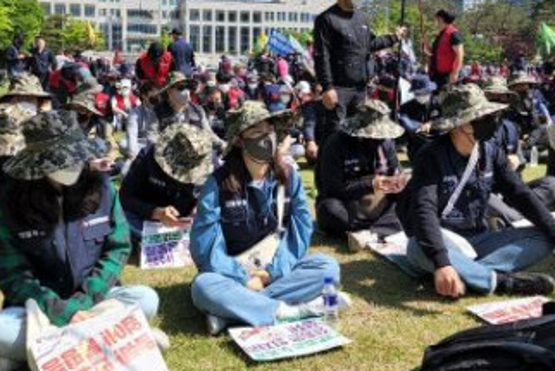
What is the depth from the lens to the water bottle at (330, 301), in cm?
389.6
